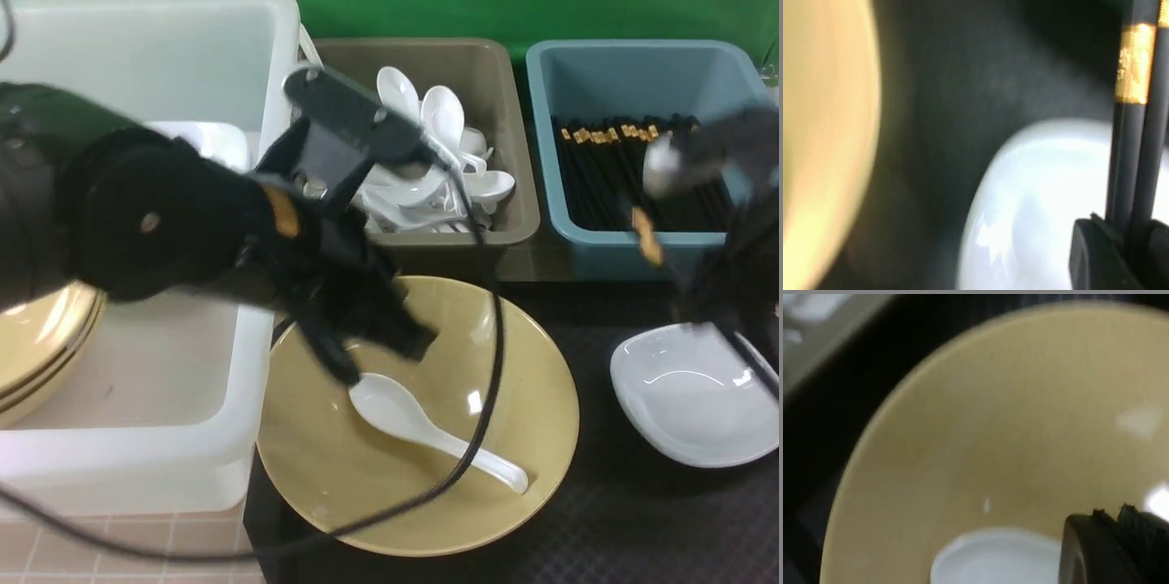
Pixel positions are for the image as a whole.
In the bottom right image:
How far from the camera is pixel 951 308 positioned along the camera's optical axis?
12.54 inches

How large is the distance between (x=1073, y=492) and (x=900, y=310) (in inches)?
5.96

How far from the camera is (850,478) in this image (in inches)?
7.94

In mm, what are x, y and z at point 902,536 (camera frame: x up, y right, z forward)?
(-45, -34, 233)

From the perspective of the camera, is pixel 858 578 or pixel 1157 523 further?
pixel 858 578

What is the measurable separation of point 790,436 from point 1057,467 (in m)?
0.15

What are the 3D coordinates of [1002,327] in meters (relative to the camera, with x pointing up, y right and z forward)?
(0.049, 0.011, 0.221)

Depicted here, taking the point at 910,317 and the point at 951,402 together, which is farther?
the point at 910,317

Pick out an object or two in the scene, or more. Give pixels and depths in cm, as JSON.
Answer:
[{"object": "bowl", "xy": [1032, 413], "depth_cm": 26.0}]

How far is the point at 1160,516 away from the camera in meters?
0.28

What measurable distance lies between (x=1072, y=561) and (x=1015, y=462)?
162mm

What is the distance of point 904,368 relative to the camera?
0.30 metres

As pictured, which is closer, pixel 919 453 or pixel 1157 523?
pixel 1157 523

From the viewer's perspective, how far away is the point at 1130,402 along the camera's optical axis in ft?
0.86

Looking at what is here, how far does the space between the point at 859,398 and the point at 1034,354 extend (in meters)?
0.11

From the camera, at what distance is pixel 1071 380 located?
0.25 m

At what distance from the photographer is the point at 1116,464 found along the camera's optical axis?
0.921 ft

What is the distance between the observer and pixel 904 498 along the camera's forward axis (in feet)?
0.76
